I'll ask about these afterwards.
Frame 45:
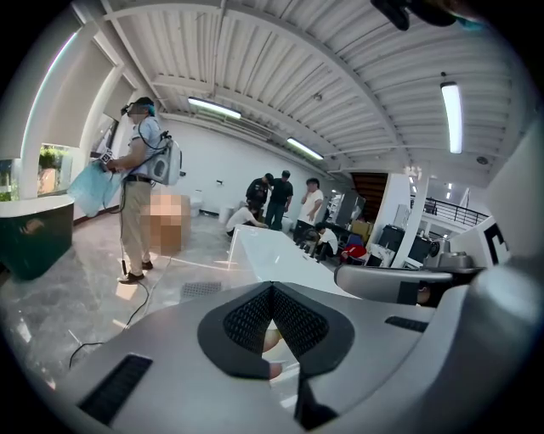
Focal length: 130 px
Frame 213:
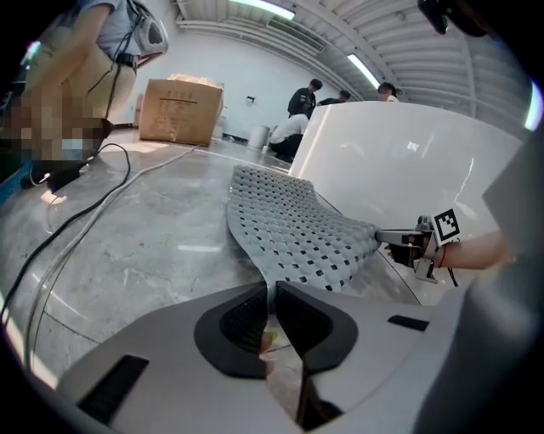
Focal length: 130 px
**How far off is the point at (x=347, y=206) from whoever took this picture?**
0.54 meters

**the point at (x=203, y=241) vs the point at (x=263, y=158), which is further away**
the point at (x=263, y=158)

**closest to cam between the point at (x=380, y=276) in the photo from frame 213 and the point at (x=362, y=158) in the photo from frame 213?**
the point at (x=380, y=276) in the photo from frame 213

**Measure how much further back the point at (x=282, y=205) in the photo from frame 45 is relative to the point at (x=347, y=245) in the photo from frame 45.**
0.78 meters

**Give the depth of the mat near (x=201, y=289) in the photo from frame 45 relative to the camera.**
1.06 meters

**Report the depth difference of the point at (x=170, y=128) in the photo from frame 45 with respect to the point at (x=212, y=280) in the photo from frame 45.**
1.45 meters

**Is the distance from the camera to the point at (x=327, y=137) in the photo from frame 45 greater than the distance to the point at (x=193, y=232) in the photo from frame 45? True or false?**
true

